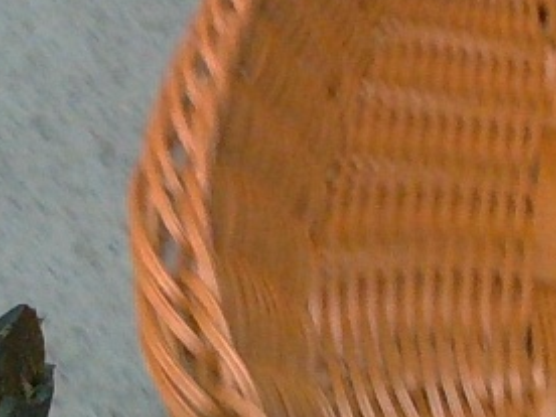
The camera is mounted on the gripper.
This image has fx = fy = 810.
Does the gap between the lens and the point at [158, 311] exceed 0.1 metres?
1: Yes
2: No
Answer: 1
Farther one, the point at [369, 49] or the point at [194, 162]?
1: the point at [369, 49]
2: the point at [194, 162]
Answer: 1
Quick check: how far is the point at [381, 367] from the point at [430, 27]?
1: 0.21 metres
2: 0.13 metres
Answer: 2
The point at [381, 367] is how far from the camera?
1: 0.10 metres
2: 0.21 metres
Answer: 2
distance from camera to the point at [430, 27]?
1: 0.28 metres
2: 0.05 metres
3: 0.16 metres
4: 0.09 metres
Answer: 1
The point at [212, 89] and the point at [532, 103]: which one is nearer to the camera?
1: the point at [532, 103]
2: the point at [212, 89]
Answer: 2
